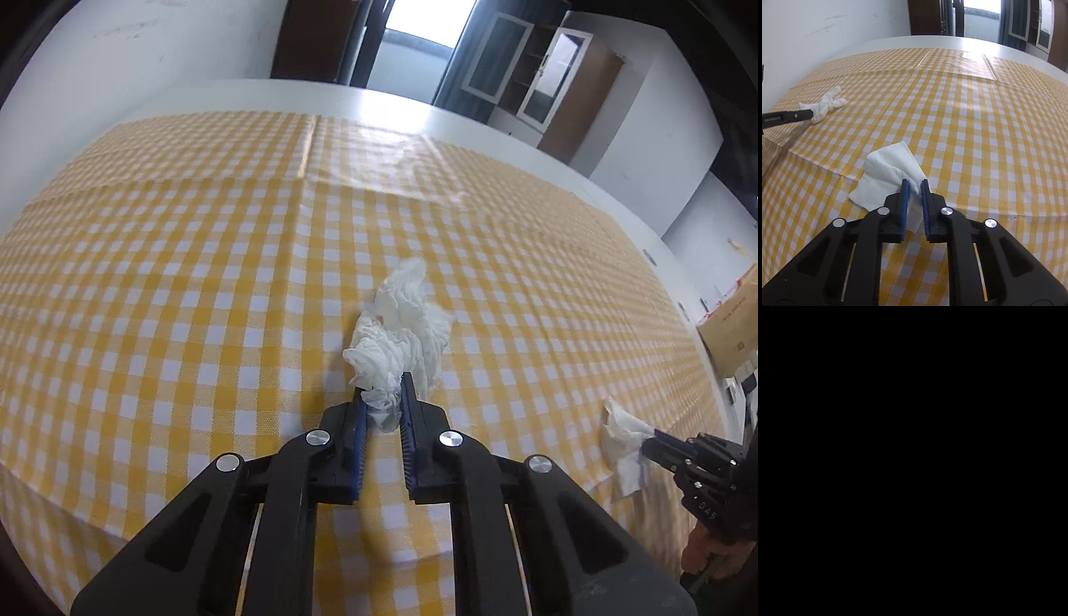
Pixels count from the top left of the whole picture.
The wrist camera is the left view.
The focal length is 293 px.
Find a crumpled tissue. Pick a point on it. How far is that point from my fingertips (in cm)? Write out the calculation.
Where the fingertips would meet: at (379, 391), depth ≈ 13.1 cm
Crumpled tissue: at (400, 332), depth ≈ 13.8 cm
Ahead = object depth − fingertip depth = 13.8 − 13.1 = 0.7 cm
Right of the fingertips ≈ 1.0 cm
Down from the fingertips ≈ -2.7 cm
Distance = √(ahead² + right² + down²) = √(0.7² + 1.0² + (-2.7)²) = 3.0 cm
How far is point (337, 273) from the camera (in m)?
0.183
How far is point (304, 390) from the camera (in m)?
0.132
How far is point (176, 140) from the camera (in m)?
0.258
